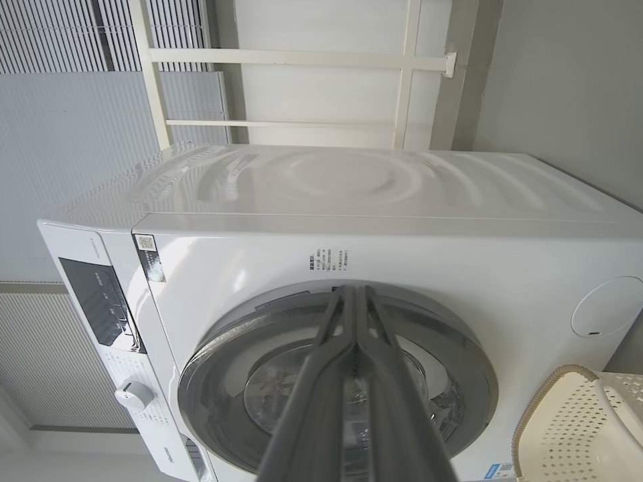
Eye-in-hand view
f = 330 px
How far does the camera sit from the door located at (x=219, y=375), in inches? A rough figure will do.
I'd estimate 17 inches.

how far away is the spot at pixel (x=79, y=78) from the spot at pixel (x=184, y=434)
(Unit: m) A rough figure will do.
About 1.20 metres apart.

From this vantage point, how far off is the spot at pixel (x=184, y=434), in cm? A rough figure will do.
Estimated at 57 centimetres.

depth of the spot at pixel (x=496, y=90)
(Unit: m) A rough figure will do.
Its depth is about 0.84 metres.

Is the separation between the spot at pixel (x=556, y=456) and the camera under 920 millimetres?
yes

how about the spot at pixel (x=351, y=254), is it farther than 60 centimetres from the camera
no

